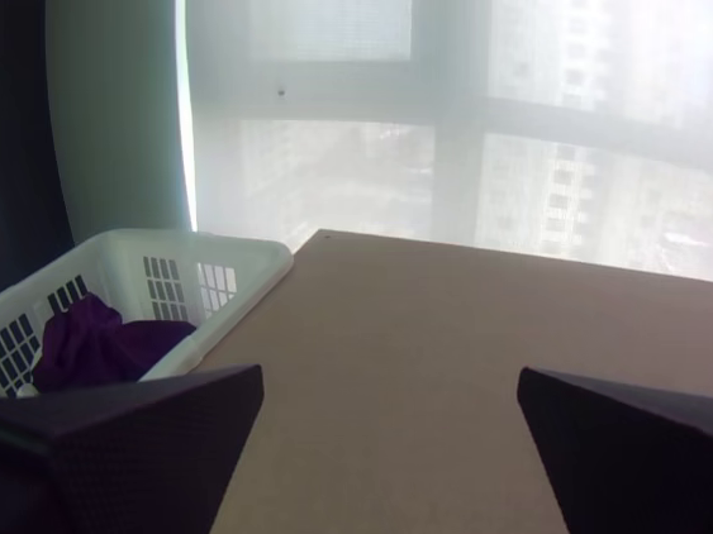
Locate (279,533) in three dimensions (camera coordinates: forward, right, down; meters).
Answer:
(0.226, -0.049, 0.160)

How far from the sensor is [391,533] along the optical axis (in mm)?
224

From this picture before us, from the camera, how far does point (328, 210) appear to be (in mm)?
842

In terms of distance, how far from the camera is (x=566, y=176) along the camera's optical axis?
0.693 m

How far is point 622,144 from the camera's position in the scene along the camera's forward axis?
25.15 inches

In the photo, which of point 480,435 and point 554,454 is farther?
point 480,435

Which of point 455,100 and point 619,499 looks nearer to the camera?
point 619,499

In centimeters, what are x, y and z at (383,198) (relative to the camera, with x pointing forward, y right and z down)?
(80.0, 4.8, -12.8)

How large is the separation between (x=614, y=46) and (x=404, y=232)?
0.518 m

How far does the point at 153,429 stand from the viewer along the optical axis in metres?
0.063

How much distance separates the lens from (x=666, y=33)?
20.55 inches

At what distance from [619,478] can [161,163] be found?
103.4 centimetres

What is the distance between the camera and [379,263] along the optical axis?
0.545 m

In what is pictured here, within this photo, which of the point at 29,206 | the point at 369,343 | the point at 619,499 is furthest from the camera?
the point at 29,206

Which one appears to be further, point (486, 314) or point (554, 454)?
point (486, 314)

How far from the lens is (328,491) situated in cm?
25.5

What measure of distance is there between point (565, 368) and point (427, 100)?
0.519 m

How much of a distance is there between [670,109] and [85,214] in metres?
1.434

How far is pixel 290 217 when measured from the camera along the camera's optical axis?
0.874m

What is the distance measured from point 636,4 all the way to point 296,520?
0.826 metres

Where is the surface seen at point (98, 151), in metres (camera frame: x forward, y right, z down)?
(0.977, -0.684, -0.301)

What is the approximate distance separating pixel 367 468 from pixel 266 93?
0.707 metres

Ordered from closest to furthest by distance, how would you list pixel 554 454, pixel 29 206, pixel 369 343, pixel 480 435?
pixel 554 454 → pixel 480 435 → pixel 369 343 → pixel 29 206
